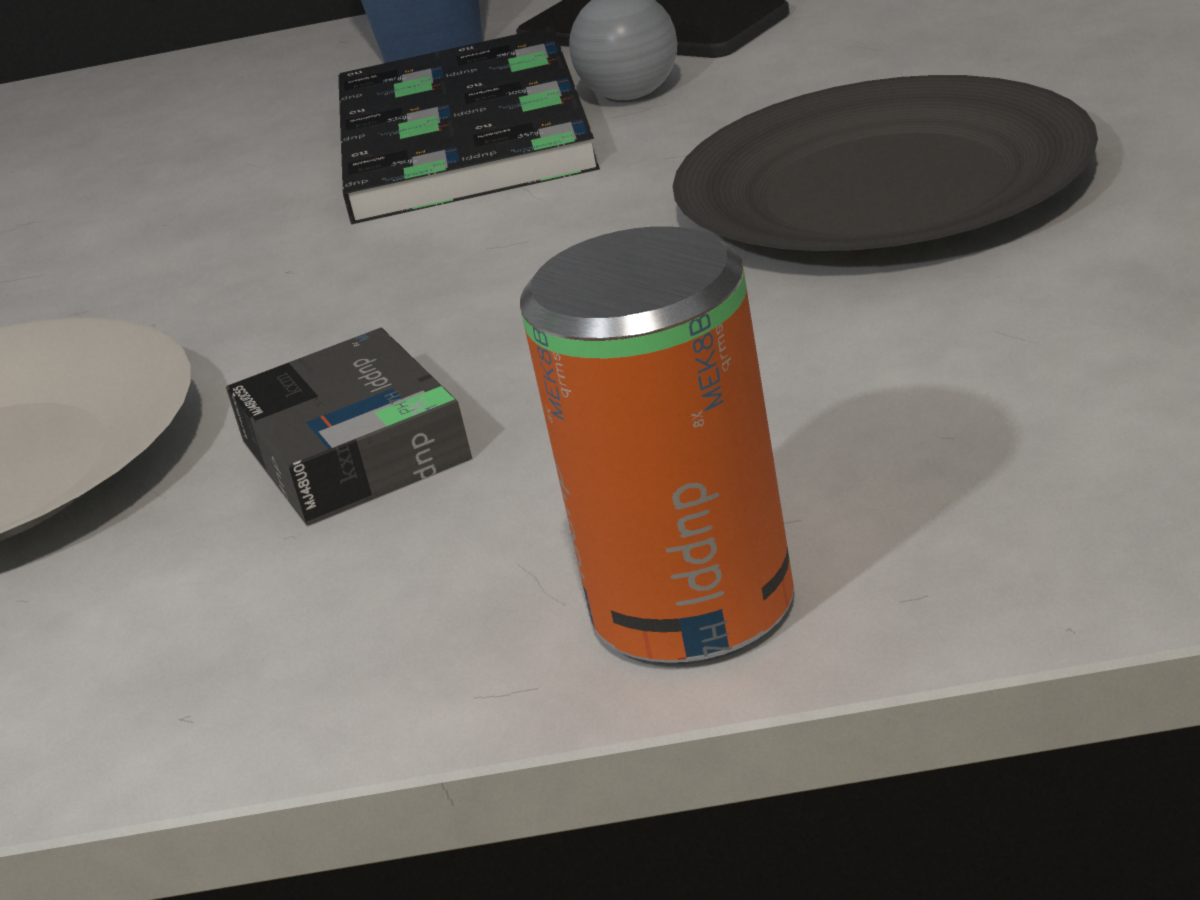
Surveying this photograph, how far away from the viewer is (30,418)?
81.7 cm

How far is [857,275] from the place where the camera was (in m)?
0.80

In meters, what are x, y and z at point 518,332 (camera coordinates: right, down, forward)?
(-0.034, -0.050, 0.812)

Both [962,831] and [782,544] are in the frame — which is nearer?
[782,544]

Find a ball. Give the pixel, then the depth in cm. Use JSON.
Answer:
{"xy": [623, 47], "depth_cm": 98.7}

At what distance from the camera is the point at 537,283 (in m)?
0.56

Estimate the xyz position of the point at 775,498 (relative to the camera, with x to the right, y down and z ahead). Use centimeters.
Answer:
(5.4, 1.5, 58.8)

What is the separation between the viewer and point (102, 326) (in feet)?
2.76

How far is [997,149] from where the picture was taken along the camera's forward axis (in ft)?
2.86

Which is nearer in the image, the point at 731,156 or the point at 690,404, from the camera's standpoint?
the point at 690,404

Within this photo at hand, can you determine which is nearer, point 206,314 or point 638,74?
point 206,314

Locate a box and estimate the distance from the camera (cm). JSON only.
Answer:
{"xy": [348, 424], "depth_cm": 71.3}

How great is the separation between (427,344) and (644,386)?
0.29m

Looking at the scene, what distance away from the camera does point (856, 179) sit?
87.4 centimetres

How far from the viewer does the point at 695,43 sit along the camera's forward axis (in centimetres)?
105.9

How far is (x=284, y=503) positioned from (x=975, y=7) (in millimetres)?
528

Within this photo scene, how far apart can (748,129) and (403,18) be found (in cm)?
27.5

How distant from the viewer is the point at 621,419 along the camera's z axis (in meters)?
0.55

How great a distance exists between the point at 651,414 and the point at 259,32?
78.5cm
